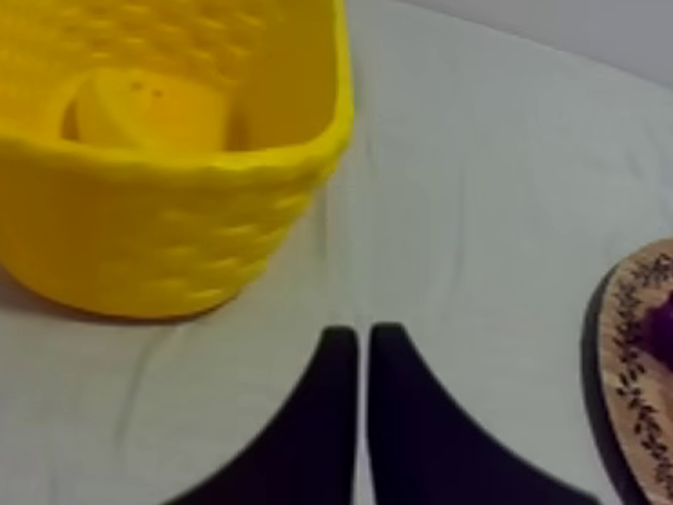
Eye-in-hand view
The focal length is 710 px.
how far behind the basket at column 162, row 222, depth-wise, is the banana at column 147, row 113 in centimeters?
approximately 17.0 cm

how far behind the spot at pixel column 512, row 420, depth-wise, is the spot at pixel column 568, row 289 in centimeters?
approximately 8.7 cm

how far behind the spot at pixel column 341, row 109, depth-wise, is the spot at pixel column 543, row 149 in centimeters?
approximately 26.0 cm

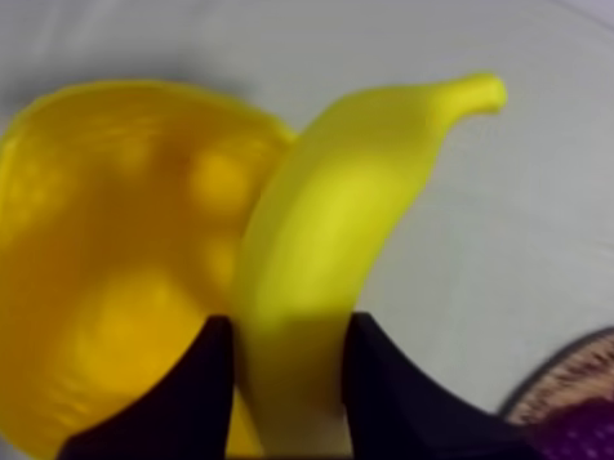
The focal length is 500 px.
how far behind the spot at pixel column 125, row 338, depth-wise, is the spot at pixel column 528, row 240 in centimeters?
approximately 5.4 cm

how far behind the yellow basket at column 93, row 275, depth-wise, is the spot at pixel column 472, row 54 in centimeters?
approximately 6.3 cm

